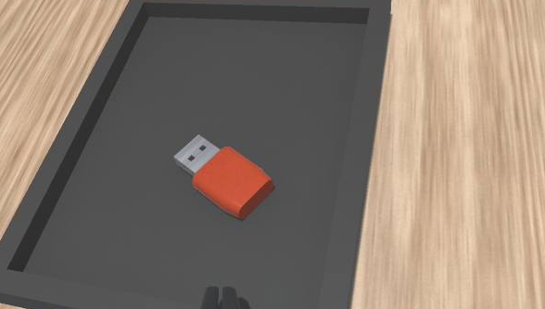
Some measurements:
In camera coordinates, the plug @ x=224, y=176 has a depth of 7.1 inches.
In this image, the depth of the spot at pixel x=356, y=231 is roughly 6.5 inches.
In this image, the depth of the tray @ x=151, y=207 is roughly 7.3 inches.
From the viewpoint of this photo, the spot at pixel x=251, y=289 is 6.5 inches away.
